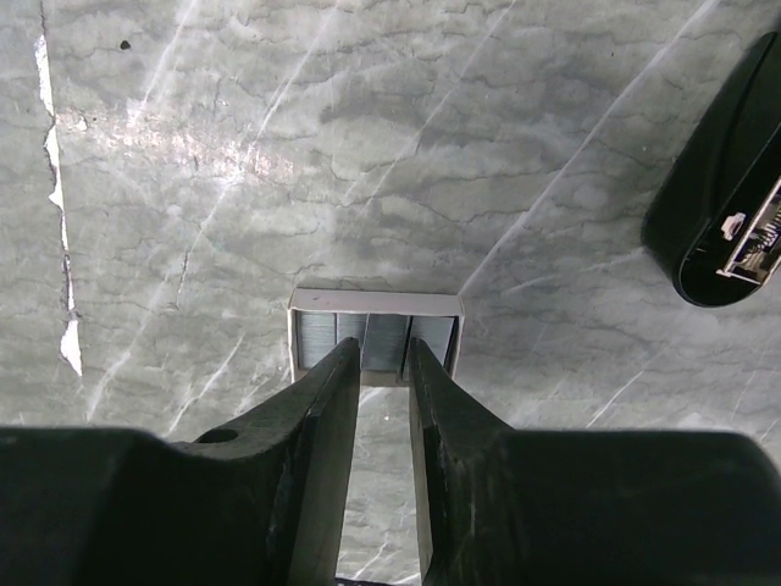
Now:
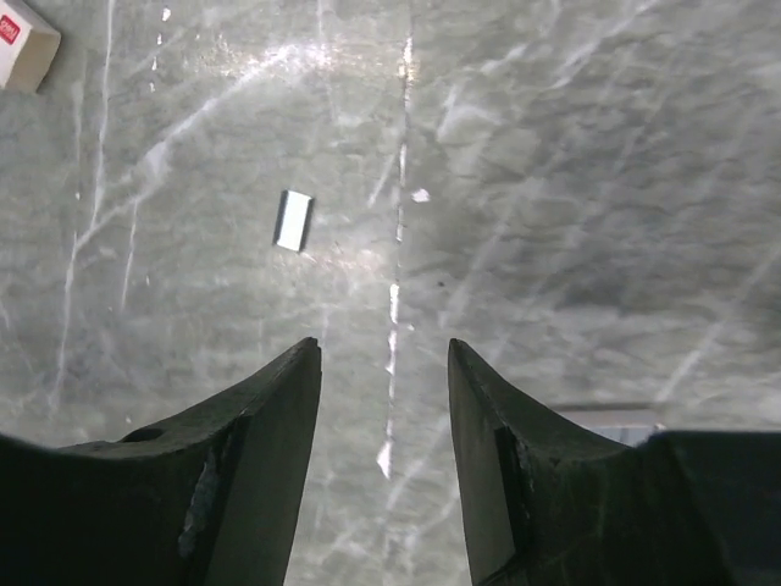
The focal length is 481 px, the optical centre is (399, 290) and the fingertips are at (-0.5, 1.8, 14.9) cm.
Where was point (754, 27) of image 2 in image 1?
out of view
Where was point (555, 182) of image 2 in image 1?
out of view
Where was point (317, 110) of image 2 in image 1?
out of view
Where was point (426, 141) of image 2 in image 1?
out of view
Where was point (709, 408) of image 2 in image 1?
[531, 301]
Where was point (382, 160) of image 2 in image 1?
out of view
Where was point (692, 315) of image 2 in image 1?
[523, 155]
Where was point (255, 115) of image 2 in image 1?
out of view
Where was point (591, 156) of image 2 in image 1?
out of view
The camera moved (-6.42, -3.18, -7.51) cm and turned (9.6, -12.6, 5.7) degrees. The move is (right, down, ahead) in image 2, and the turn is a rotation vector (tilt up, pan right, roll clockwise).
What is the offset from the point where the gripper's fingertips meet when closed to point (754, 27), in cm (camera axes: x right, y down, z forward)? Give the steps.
Match in image 1: out of view, so can't triangulate
Depth ≈ 16.9 cm
Right of the camera = (x - centre x) * depth / focal length = (754 - 399) * 16.9 / 481 = 12.5 cm
Down from the camera = (y - centre y) * depth / focal length = (27 - 290) * 16.9 / 481 = -9.2 cm
From the fingertips = (right, down, depth) - fingertips = (12.5, -9.2, 16.9) - (-0.5, 1.8, 14.9) = (13.0, -11.0, 2.0) cm
Between the fingers? no
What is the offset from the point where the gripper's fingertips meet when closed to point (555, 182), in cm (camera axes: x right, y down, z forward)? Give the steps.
Match in image 1: out of view, so can't triangulate
Depth ≈ 19.6 cm
Right of the camera = (x - centre x) * depth / focal length = (555 - 399) * 19.6 / 481 = 6.4 cm
Down from the camera = (y - centre y) * depth / focal length = (182 - 290) * 19.6 / 481 = -4.4 cm
From the fingertips = (right, down, depth) - fingertips = (6.4, -4.4, 19.6) - (-0.5, 1.8, 14.9) = (6.9, -6.2, 4.7) cm
Between the fingers? no
